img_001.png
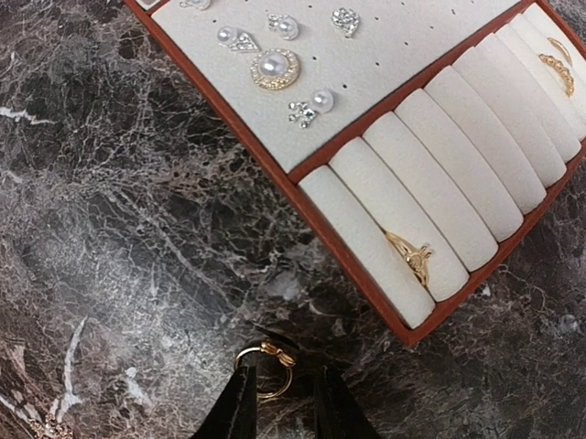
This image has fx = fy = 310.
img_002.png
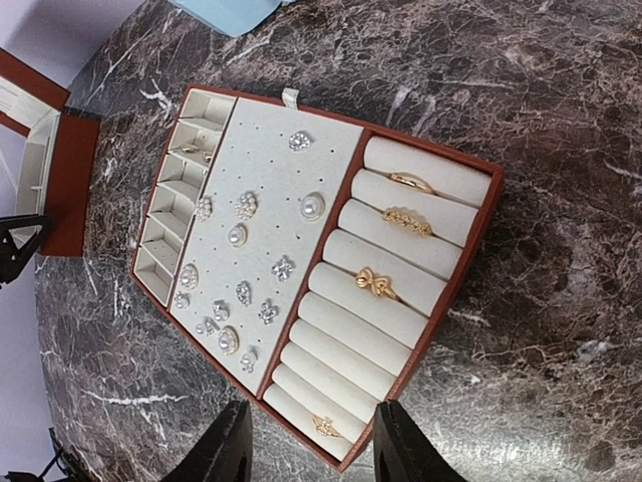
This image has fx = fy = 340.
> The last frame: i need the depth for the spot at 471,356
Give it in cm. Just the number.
13.7
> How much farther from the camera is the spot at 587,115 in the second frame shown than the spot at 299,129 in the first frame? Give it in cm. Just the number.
2.3
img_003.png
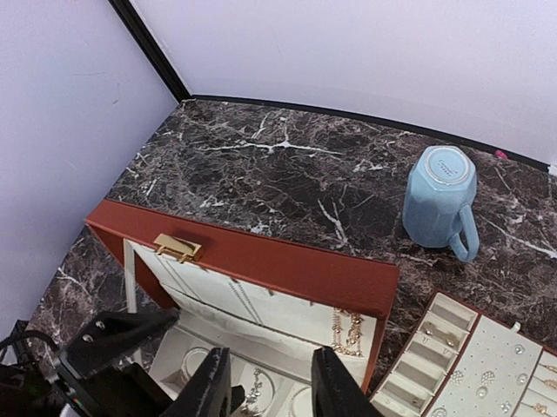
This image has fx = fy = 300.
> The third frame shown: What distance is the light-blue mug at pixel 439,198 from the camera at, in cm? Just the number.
25.6
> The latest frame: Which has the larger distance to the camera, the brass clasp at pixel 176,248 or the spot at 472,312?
spot at 472,312
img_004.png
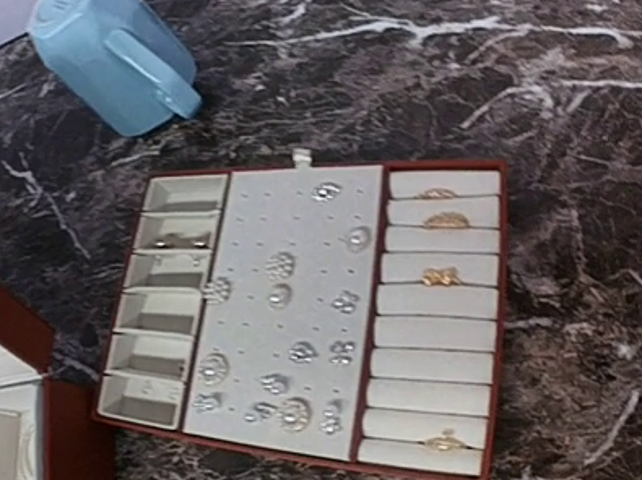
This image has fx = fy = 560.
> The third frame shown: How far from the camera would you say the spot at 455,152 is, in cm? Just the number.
25.9
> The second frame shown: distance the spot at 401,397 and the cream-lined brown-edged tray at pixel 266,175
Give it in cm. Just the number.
13.1
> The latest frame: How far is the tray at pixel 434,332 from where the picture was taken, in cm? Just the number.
24.7
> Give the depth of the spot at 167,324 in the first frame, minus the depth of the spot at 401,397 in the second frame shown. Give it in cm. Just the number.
-4.3
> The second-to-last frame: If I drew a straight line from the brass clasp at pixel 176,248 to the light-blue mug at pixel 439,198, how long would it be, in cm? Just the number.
23.9
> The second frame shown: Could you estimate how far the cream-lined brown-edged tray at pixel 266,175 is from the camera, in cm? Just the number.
17.5
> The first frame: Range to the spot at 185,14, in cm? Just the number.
9.6
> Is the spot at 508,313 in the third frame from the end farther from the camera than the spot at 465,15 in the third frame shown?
nope
